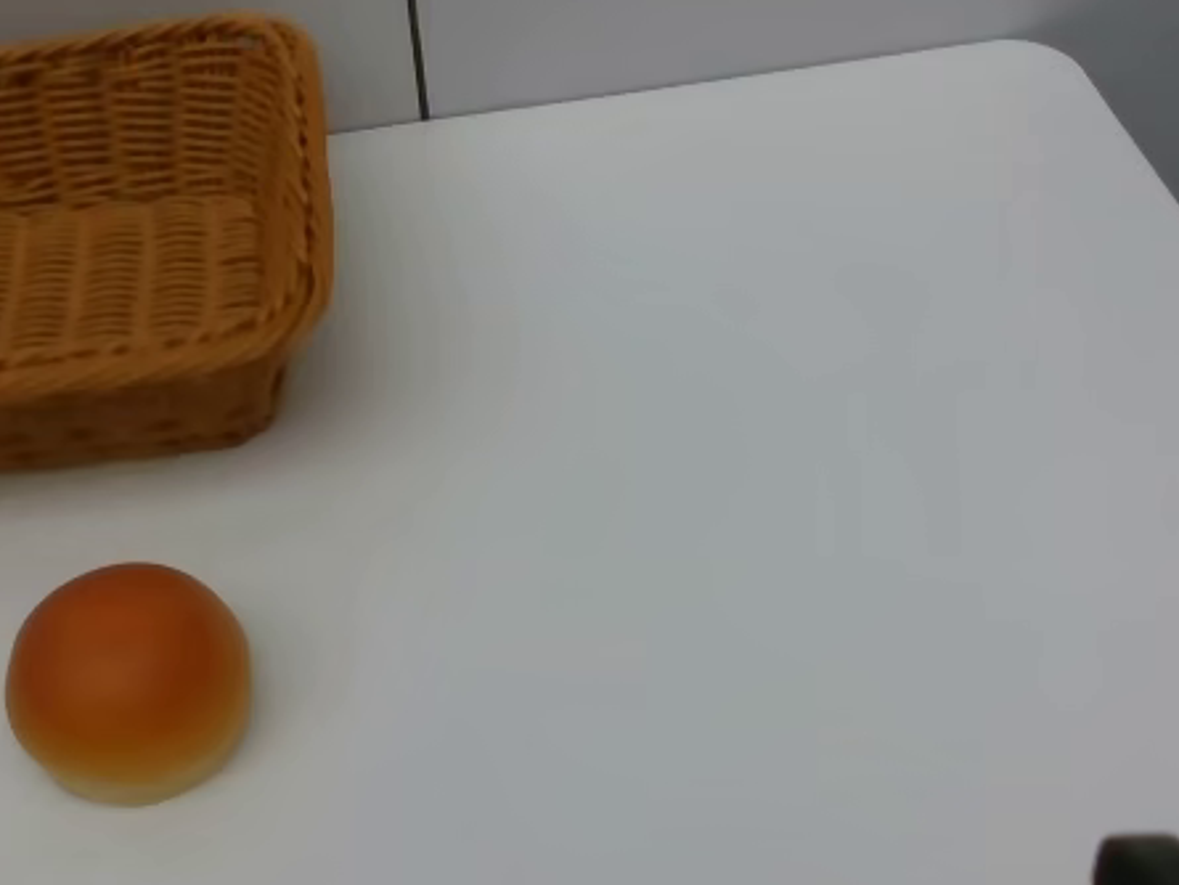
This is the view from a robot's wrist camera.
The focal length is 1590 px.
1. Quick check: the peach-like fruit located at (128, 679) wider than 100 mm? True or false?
false
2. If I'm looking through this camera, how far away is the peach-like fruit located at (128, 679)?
approximately 16.6 in
